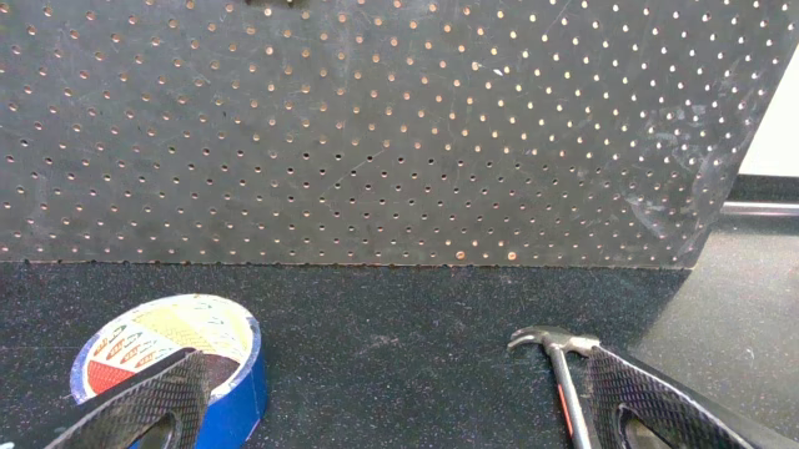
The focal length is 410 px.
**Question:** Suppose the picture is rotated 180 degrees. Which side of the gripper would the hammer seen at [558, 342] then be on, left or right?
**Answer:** left

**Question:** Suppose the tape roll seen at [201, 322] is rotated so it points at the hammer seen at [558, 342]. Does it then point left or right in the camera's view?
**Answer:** right

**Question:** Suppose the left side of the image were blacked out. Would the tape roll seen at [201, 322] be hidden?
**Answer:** yes

